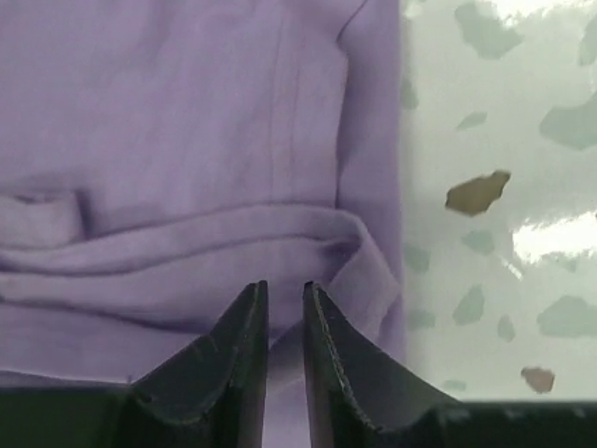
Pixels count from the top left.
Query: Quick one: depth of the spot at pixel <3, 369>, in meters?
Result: That's 0.197m.
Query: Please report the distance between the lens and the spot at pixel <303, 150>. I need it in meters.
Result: Around 0.157m.
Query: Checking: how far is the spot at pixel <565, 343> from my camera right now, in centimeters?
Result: Approximately 17.4cm.
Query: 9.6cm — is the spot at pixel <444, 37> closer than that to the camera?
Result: no
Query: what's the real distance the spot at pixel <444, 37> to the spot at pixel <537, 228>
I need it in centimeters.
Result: Roughly 6.3cm.
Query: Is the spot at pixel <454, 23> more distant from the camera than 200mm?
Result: no
